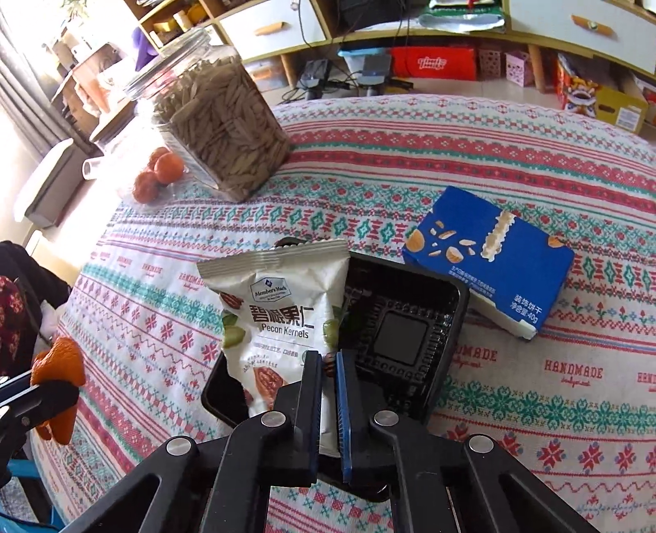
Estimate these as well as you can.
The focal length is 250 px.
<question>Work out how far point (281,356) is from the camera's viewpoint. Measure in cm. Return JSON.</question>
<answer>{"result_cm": 12.1}</answer>
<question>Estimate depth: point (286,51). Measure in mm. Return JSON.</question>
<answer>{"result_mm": 669}</answer>
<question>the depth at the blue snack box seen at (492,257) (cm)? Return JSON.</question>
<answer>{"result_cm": 13.2}</answer>
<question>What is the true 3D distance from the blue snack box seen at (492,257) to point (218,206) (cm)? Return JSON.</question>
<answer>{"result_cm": 23.2}</answer>
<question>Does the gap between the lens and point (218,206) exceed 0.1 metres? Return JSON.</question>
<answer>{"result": true}</answer>
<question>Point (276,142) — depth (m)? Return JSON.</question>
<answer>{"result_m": 0.249}</answer>
